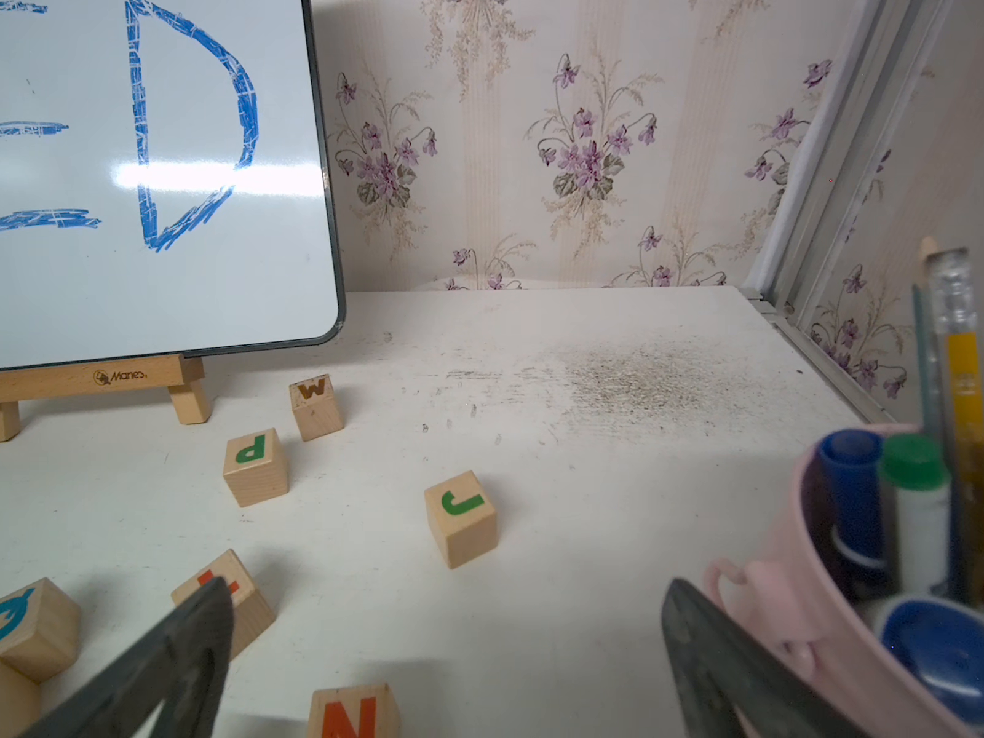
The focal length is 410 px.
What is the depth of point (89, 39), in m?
0.271
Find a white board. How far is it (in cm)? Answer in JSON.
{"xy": [91, 201], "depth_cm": 28.9}
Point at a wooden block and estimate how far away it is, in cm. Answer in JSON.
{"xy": [26, 628], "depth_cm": 18.1}
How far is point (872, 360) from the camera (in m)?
0.369
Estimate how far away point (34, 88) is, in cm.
27.5
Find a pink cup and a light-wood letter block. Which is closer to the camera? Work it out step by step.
Pink cup: at (788, 606), depth ~ 9.9 cm
Light-wood letter block: at (460, 511), depth ~ 21.1 cm
Comparison: 9.9 < 21.1
Closer: pink cup
